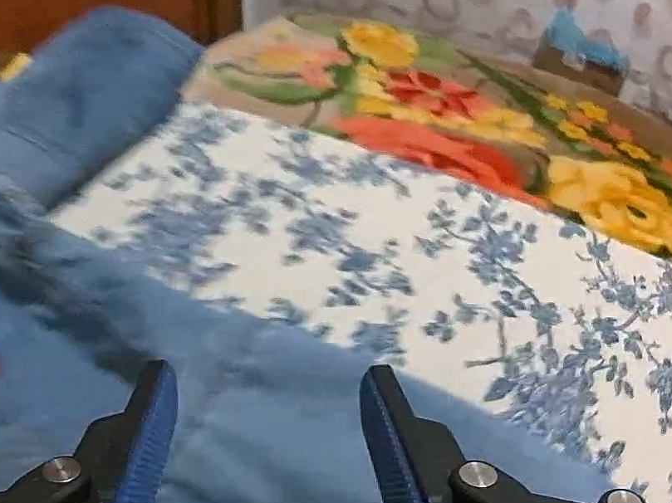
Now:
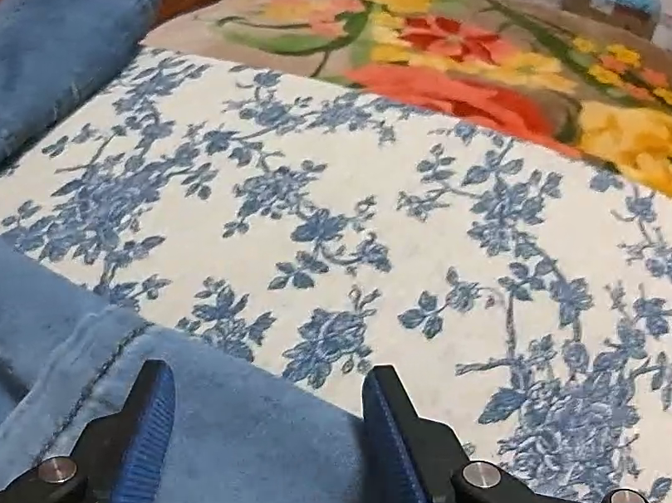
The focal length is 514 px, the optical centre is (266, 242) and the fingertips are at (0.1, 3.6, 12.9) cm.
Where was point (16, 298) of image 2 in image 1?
[157, 302]
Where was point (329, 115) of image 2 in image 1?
[355, 172]
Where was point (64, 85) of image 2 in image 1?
[124, 127]
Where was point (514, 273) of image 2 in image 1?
[503, 298]
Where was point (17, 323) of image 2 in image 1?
[159, 322]
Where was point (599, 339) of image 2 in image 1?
[566, 345]
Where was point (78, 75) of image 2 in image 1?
[137, 120]
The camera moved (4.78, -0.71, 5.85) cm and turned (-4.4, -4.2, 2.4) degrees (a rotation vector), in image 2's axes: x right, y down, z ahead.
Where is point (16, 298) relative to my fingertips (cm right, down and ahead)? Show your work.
Same point in image 1: (157, 302)
Lens distortion: too large to triangulate
Estimated depth ≈ 14.6 cm
Right of the camera ≈ -7.8 cm
Down from the camera ≈ 1.8 cm
Offset = (right, down, depth) − fingertips = (-7.8, 1.8, 14.6) − (0.1, 3.6, 12.9) = (-7.9, -1.8, 1.7) cm
Between the fingers? no
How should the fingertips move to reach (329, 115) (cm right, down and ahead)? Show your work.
Same point in image 1: (355, 172)
Lens distortion: small
With the camera's turn undone = (355, 172) rotated by (4.4, 4.2, -2.4) degrees = (392, 125)
Shift in x = 392 − 329 = 63 px
Pixels from centre = 392 − 266 = 126 px
Depth = (focal length × move right − pixels from centre × move ahead) ÷ shift = (514 × 4.78 − 126 × 5.85) ÷ 63 = (2456.92 − 737.1) ÷ 63 = 1719.82 ÷ 63 = 27.3 cm
Right of the camera ≈ 3.4 cm
Down from the camera ≈ -6.9 cm
Offset = (right, down, depth) − fingertips = (3.4, -6.9, 27.3) − (0.1, 3.6, 12.9) = (3.3, -10.5, 14.4) cm
Between the fingers? no
